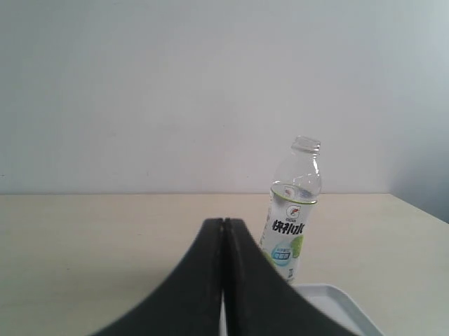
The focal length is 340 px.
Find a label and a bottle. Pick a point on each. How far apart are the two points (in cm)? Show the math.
Label: at (283, 236), depth: about 49.3 cm
Bottle: at (295, 190), depth: about 47.6 cm
Gap in the image plane: about 6.8 cm
Depth gap = 49.3 - 47.6 = 1.7 cm
Distance = sqrt(gap in the image plane^2 + depth gap^2) = sqrt(6.8^2 + 1.7^2) = 7.0 cm
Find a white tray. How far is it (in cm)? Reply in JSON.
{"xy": [330, 299], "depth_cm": 51.9}
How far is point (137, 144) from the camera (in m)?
0.683
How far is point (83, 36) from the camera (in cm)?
57.7
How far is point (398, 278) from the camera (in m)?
0.617
